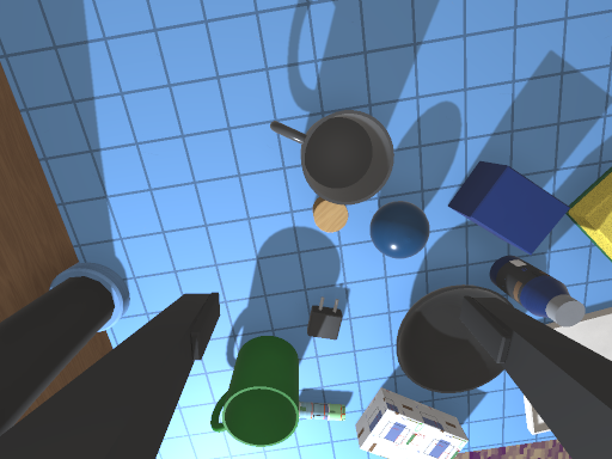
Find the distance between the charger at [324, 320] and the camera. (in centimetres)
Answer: 41.5 cm
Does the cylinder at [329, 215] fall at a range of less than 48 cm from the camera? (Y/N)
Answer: Y
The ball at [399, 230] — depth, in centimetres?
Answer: 33.7 cm
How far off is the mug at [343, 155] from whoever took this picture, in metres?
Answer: 0.371 m
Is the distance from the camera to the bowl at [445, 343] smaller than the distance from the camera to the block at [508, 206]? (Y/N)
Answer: N
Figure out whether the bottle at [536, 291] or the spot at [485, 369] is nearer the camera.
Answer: the bottle at [536, 291]
